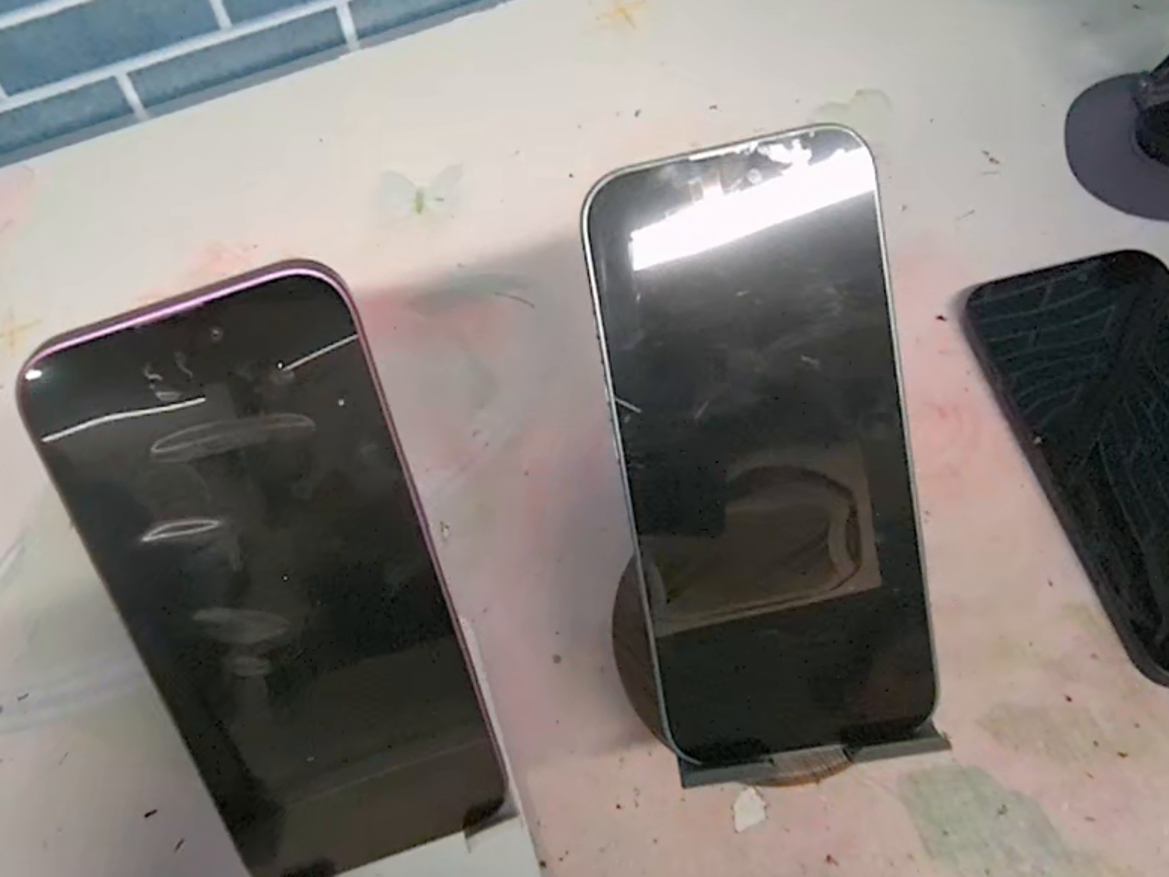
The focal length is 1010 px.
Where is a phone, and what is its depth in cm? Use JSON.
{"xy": [208, 424], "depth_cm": 21.2}
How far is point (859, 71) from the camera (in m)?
0.452
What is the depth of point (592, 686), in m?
0.325
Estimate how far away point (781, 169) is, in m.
0.241
